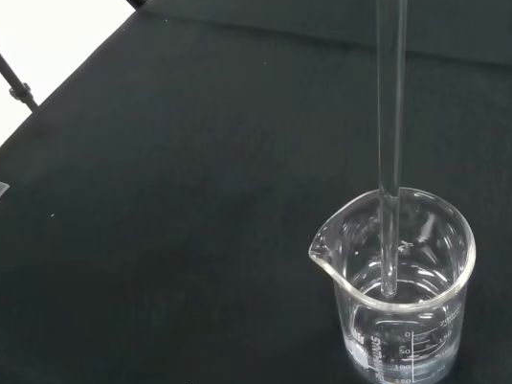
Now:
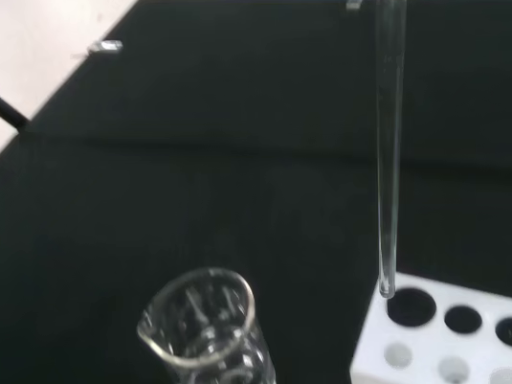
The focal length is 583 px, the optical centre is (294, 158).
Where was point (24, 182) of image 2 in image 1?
[144, 66]
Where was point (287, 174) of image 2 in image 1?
[461, 88]
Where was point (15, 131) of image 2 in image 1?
[134, 10]
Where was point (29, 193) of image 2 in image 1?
[150, 79]
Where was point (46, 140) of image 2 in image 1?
[168, 22]
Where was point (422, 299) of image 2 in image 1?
out of view
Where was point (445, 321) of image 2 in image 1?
out of view
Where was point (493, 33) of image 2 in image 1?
out of view
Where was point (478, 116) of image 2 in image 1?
out of view
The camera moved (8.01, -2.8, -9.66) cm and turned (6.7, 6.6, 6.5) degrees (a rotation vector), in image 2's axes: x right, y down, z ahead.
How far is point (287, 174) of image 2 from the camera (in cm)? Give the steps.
Same point in image 1: (461, 88)
Lens distortion: small
With the camera's turn undone = (461, 88) rotated by (-6.7, -6.6, -6.5) degrees = (384, 143)
Shift in x = 384 − 287 = 97 px
Pixels from centre = 384 − 294 = 90 px
Depth = (focal length × move right − pixels from centre × move ahead) / shift = (583 × 8.01 − 90 × (-9.66)) / 97 = (4669.83 − (-869.4)) / 97 = 5539.23 / 97 = 57.1 cm
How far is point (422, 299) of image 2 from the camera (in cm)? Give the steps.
Same point in image 1: out of view, so can't triangulate
Estimated depth ≈ 35.8 cm
